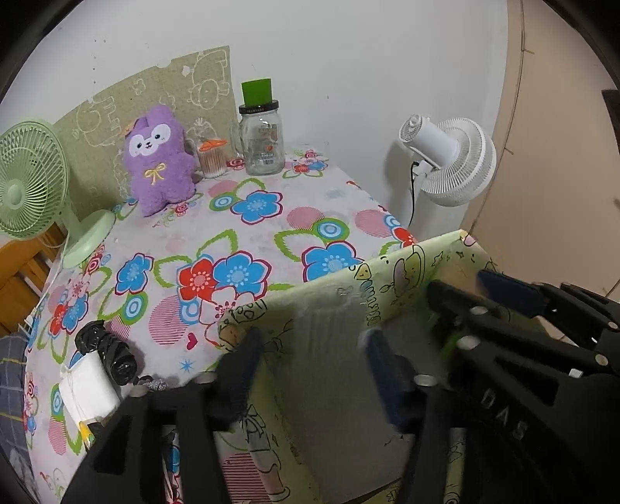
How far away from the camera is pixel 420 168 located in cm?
56.1

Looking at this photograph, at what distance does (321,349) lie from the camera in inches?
6.81

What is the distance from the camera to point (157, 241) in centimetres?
31.7

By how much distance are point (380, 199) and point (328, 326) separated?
2.471ft

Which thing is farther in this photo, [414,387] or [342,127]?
[342,127]

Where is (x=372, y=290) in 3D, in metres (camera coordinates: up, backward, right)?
(-0.013, -0.157, 0.040)

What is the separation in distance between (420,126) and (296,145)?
12.34 inches

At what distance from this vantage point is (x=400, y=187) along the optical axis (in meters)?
0.806

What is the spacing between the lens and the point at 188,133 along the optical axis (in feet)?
1.345

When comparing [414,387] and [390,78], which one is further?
[390,78]

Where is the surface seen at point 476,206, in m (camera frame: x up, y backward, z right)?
(0.322, -0.962, 0.820)

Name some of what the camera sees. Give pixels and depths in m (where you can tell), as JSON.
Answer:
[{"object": "green desk fan", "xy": [27, 182]}, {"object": "green cap", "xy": [257, 92], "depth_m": 0.312}, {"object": "purple plush toy", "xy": [158, 159], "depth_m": 0.326}, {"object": "yellow-green cartoon-printed box", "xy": [410, 267], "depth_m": 0.159}, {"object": "black roll", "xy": [109, 353]}, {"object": "small cotton-swab jar", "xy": [212, 157], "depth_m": 0.407}]

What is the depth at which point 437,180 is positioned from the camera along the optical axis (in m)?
0.563

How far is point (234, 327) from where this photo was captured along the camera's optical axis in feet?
0.395

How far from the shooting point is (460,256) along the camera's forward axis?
0.560 feet

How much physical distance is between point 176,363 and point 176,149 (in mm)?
368

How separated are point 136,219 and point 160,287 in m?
0.223

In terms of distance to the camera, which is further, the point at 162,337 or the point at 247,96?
the point at 247,96
